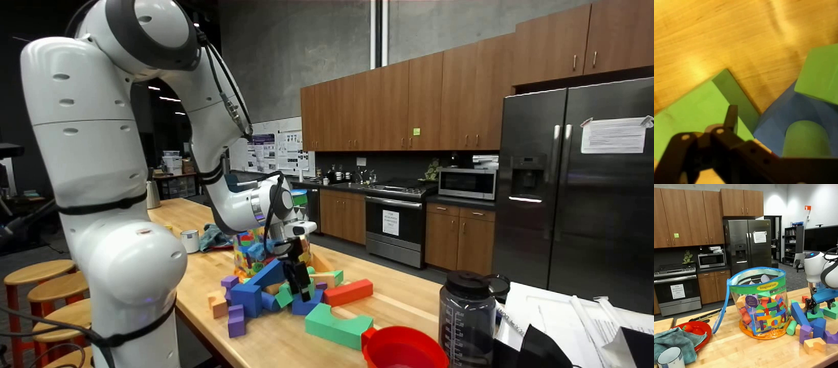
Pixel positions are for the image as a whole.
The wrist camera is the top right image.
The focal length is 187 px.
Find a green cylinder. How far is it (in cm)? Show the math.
Location: (807, 140)
Endpoints: (785, 138), (828, 139)
Size in pixels = √((828 - 785)² + (139 - 138)²) = 43 px
Physical size ≈ 3.4 cm
Distance = focal length · physical size / size in pixels = 187 · 3.4 / 43 = 14.8 cm
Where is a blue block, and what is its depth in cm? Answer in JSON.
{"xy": [774, 119], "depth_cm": 17.5}
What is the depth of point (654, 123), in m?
0.22
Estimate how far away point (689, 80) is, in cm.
22.8
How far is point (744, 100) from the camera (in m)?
0.20
